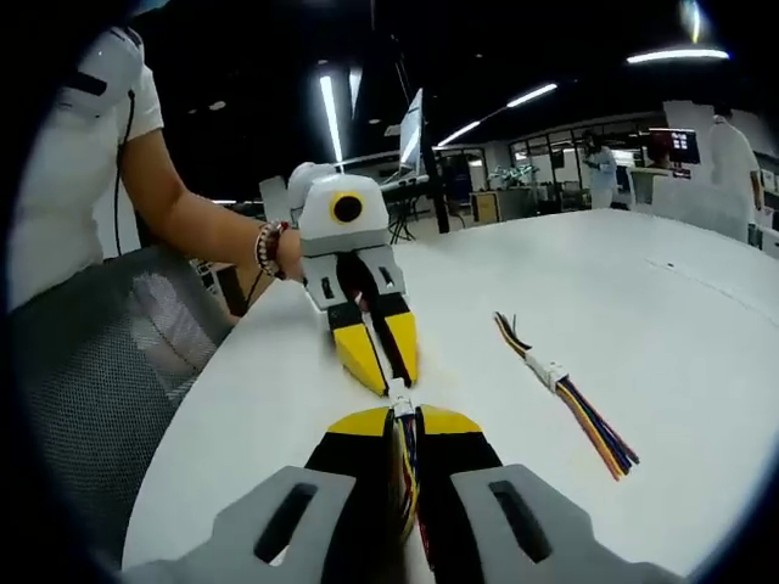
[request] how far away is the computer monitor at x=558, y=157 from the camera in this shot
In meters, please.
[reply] 3.602
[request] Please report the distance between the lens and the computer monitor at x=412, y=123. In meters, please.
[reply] 0.632
